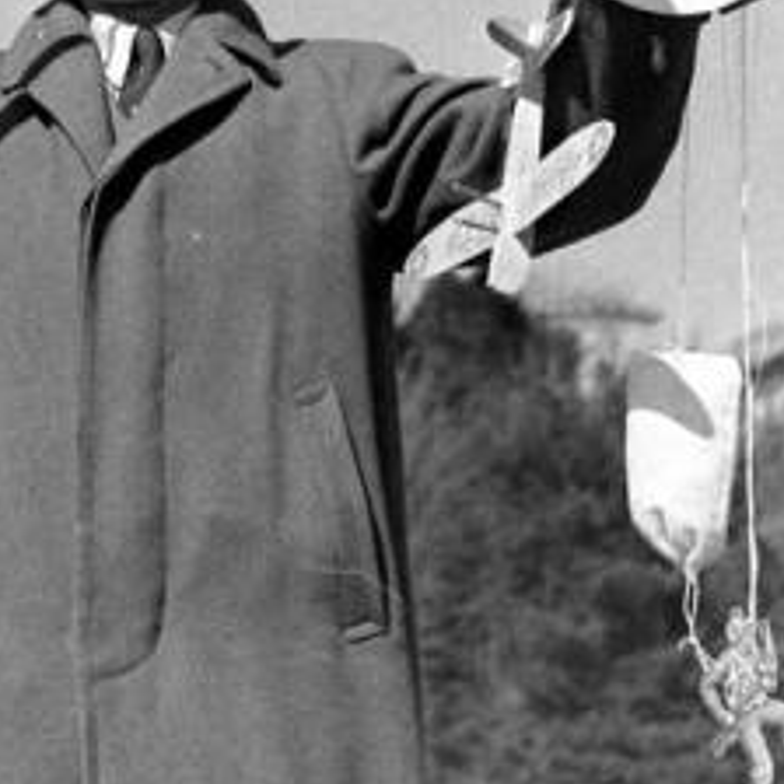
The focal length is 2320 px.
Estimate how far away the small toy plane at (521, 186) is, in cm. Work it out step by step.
Opposite edges: (507, 22), (402, 313)
True size ≈ 34.9 cm
Size in the image = sqrt((507 - 402)^2 + (313 - 22)^2) = 309 px
Distance = focal length * true size / size in the image = 2320 * 34.9 / 309 = 262.0 cm
